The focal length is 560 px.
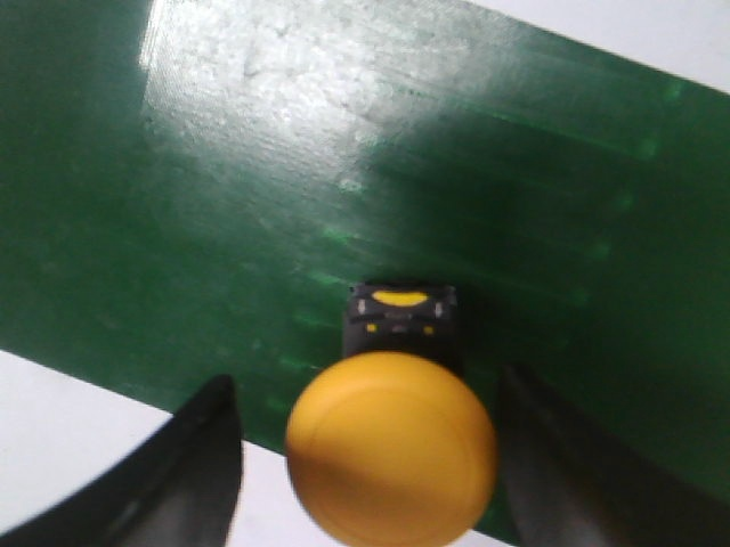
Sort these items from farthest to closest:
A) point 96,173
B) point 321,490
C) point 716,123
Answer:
point 96,173, point 716,123, point 321,490

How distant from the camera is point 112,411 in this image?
266mm

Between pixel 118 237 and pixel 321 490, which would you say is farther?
pixel 118 237

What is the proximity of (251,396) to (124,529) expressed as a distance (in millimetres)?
115

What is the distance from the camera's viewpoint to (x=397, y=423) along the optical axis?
0.335 feet

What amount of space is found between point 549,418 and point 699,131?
0.107 metres

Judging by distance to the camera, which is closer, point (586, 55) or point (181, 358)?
point (586, 55)

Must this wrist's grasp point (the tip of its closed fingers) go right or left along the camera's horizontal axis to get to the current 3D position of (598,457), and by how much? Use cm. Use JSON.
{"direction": "right", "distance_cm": 3.0}

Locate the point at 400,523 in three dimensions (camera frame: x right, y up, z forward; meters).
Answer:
(0.007, -0.048, 0.103)

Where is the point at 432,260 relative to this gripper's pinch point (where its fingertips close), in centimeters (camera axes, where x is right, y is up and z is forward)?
(1.8, 3.2, 5.0)

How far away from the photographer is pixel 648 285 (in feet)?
0.529

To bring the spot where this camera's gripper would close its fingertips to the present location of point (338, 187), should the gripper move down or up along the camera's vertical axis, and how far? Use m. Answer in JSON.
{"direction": "up", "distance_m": 0.053}

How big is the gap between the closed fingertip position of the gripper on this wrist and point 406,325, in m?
0.026

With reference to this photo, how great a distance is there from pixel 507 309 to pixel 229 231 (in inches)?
3.40

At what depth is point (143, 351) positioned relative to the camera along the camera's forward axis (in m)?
0.181

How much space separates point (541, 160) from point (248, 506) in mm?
210

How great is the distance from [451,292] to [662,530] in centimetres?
9.1

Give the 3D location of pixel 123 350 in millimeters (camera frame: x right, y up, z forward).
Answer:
(-76, -29, 182)

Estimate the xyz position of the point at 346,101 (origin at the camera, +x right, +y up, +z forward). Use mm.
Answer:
(-4, 45, 160)

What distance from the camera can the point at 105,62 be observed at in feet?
0.544

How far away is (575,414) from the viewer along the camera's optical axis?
0.092 m

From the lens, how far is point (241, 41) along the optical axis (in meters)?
0.160

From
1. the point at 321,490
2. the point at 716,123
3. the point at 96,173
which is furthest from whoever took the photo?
the point at 96,173

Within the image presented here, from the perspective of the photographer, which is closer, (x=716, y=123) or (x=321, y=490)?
(x=321, y=490)

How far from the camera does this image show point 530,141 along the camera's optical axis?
0.157m

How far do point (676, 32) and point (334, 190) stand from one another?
0.365 feet

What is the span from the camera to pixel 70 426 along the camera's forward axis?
27.0 cm
